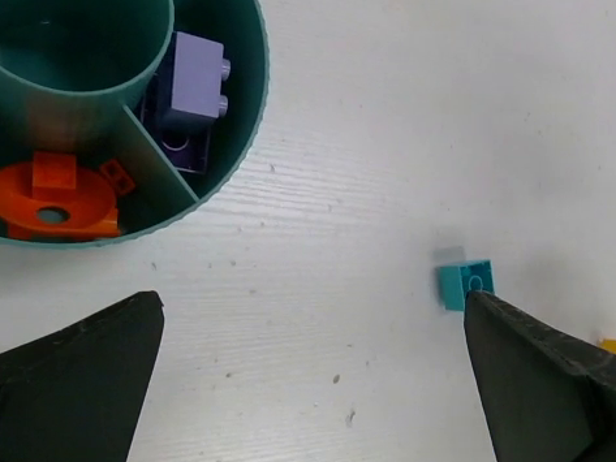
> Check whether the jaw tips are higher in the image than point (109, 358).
yes
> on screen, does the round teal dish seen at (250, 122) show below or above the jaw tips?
above
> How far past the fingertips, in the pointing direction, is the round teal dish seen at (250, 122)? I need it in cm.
8.5 cm
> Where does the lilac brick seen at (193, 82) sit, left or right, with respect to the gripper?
left
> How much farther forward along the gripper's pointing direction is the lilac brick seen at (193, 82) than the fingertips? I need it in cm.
9.7 cm
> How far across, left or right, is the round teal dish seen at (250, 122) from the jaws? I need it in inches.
1.0 in to the left
